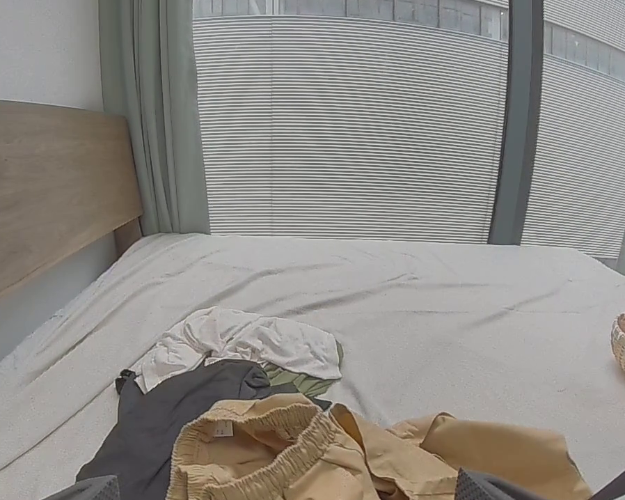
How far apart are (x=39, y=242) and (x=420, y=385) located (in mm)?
850

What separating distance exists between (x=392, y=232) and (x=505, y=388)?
1096 millimetres

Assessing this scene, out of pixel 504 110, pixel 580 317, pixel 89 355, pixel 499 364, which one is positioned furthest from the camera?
pixel 504 110

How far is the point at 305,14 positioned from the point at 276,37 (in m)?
0.15

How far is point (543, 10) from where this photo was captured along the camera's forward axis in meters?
1.34

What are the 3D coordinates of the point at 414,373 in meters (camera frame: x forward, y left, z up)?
(0.584, -0.177, -0.206)

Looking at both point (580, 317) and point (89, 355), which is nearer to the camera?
point (89, 355)

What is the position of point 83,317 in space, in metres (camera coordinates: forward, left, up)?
(0.684, 0.497, -0.136)

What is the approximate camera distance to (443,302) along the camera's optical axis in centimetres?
86.6

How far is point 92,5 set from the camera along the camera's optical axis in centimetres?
104.2

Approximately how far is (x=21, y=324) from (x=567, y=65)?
2204 millimetres

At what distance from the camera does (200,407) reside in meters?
0.41

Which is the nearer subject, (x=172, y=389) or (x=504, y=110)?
(x=172, y=389)

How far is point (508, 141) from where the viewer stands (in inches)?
60.14

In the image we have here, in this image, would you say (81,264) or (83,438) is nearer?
(83,438)

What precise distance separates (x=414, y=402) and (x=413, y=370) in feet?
0.28

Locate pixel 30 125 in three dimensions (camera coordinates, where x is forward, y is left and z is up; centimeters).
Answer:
(67.5, 63.6, 31.1)

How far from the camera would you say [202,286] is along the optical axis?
88.2cm

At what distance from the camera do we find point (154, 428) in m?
0.37

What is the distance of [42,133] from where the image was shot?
2.364 feet

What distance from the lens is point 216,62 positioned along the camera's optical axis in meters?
1.36

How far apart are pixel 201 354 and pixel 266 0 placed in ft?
4.66

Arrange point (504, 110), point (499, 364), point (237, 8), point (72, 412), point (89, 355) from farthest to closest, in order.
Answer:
point (504, 110) > point (237, 8) > point (499, 364) > point (89, 355) > point (72, 412)
